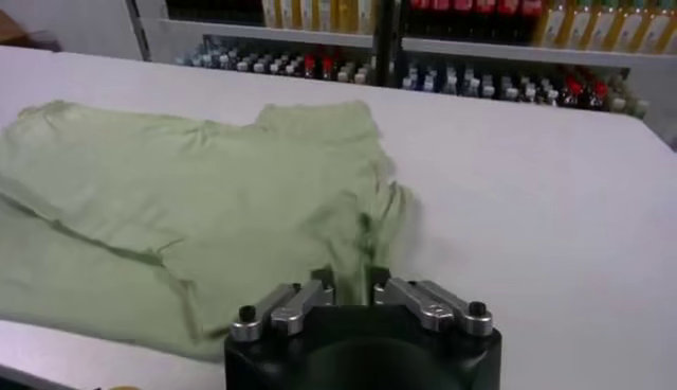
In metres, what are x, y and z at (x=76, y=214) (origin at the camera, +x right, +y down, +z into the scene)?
(-0.288, 0.017, 0.377)

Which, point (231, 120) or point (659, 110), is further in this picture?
point (659, 110)

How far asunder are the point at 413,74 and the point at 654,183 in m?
1.078

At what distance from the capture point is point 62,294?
0.309 metres

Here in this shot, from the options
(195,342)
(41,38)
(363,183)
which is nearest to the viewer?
(195,342)

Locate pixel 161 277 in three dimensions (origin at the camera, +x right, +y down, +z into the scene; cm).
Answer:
(-16.8, 7.2, 32.3)

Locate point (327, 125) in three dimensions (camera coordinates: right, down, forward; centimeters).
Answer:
(-2.3, -10.9, 52.5)

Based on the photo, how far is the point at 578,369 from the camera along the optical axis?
256mm

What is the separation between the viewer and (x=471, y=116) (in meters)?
0.567

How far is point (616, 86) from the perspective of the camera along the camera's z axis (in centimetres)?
132.6

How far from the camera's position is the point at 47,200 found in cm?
39.2

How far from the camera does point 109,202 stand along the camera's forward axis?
390mm

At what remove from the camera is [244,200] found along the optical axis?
0.394 meters

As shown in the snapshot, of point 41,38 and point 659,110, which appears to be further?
point 41,38

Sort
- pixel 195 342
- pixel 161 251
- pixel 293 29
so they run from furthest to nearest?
pixel 293 29, pixel 161 251, pixel 195 342

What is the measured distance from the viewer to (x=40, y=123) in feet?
1.678

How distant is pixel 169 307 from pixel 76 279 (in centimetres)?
10.2

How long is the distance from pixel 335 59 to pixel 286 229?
1.237 metres

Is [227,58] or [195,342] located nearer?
[195,342]

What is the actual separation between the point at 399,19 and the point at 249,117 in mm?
845

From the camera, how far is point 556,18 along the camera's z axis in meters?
1.126

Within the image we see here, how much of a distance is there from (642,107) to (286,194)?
1.380m

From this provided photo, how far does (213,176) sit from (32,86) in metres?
0.496
